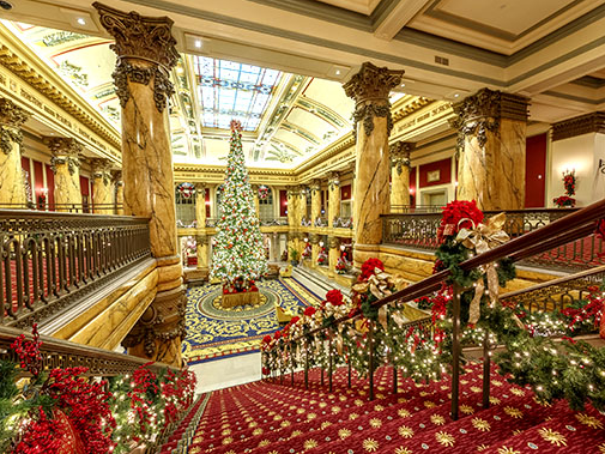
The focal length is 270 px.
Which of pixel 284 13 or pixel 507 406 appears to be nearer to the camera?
pixel 507 406

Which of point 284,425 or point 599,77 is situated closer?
point 284,425

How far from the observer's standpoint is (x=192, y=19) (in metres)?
4.73

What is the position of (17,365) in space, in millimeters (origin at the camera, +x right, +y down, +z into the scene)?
(-1326, 647, 1271)

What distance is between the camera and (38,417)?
1.18 metres

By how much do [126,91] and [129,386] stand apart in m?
4.26

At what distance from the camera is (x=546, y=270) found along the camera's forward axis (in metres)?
4.18

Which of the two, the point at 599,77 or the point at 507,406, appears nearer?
the point at 507,406

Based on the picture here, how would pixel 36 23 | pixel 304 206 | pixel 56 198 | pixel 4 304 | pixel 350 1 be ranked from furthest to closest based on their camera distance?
1. pixel 304 206
2. pixel 56 198
3. pixel 350 1
4. pixel 36 23
5. pixel 4 304

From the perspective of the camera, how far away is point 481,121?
6950 mm

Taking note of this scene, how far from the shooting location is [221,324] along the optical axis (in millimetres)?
10992

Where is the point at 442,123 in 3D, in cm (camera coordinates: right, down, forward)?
(451, -330, 866)

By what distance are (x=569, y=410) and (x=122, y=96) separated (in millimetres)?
5958

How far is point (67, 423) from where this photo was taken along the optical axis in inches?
49.4

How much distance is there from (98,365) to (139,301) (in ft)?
5.87

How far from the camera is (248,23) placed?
5.06 meters

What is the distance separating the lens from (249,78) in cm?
1008

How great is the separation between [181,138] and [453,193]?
14314mm

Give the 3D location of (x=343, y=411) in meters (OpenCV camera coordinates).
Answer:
(0.34, 1.52, 2.22)

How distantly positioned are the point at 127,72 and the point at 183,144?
1292 cm

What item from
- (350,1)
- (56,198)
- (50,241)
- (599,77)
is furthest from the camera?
(56,198)

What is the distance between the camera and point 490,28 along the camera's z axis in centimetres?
615

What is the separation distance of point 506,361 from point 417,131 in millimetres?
9475
